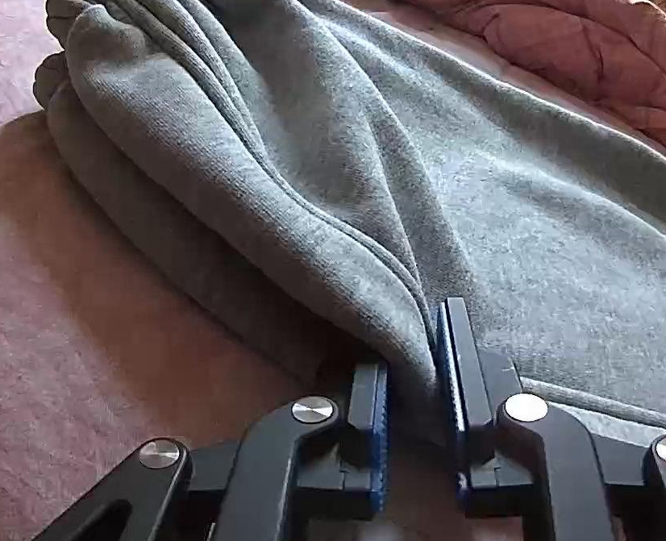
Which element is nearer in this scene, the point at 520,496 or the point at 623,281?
the point at 520,496

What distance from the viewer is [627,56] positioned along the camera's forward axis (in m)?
0.478

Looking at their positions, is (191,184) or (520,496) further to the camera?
(191,184)

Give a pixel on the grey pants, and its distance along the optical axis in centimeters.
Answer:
[485,164], 20.2 centimeters

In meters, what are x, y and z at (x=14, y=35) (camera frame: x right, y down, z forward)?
(-0.189, -0.121, 0.218)

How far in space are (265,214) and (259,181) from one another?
1.0 centimetres

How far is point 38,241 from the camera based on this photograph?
0.404ft

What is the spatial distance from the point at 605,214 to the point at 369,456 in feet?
0.554

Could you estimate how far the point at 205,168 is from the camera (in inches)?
4.34

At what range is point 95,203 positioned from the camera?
0.466 feet

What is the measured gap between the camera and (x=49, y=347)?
0.102 metres

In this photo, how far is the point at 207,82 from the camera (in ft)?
0.434

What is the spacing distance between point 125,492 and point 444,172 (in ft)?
0.527

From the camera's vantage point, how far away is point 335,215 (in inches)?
4.81

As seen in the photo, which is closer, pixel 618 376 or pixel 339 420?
pixel 339 420

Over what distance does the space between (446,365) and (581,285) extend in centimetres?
8.7

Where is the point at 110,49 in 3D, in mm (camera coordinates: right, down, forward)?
(-73, -66, 134)

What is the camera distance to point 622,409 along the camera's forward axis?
4.54 inches
